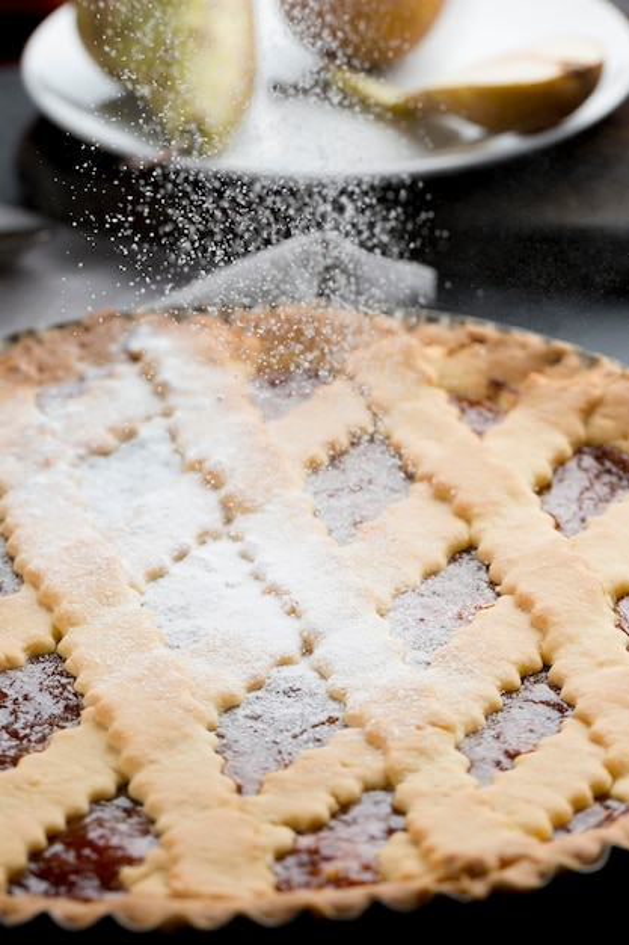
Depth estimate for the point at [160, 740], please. That's 516 millimeters.
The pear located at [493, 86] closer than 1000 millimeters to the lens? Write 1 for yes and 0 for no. 1
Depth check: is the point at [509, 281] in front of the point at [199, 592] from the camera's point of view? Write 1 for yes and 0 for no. 0
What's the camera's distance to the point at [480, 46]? It's about 824 millimeters away.
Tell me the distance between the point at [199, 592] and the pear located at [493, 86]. 262 millimeters or so.
